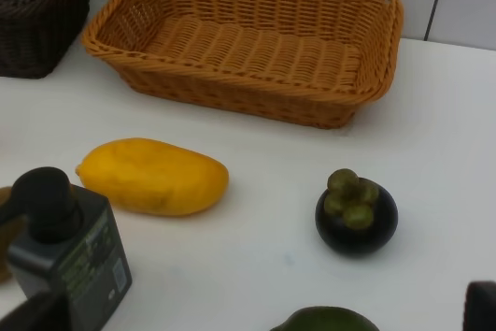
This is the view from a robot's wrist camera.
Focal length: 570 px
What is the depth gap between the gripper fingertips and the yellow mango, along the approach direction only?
Looks like 32.1 centimetres.
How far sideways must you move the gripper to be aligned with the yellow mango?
Something like 7.9 centimetres left.
